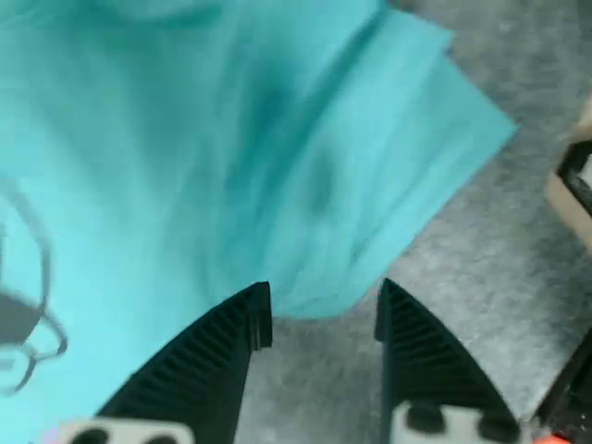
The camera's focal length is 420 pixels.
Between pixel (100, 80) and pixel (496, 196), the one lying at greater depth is pixel (496, 196).
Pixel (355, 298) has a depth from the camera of 18.3 centimetres.
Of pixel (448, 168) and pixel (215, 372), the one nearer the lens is pixel (215, 372).
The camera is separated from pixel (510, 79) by 13.4 centimetres.
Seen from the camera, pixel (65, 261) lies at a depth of 17.4 centimetres.
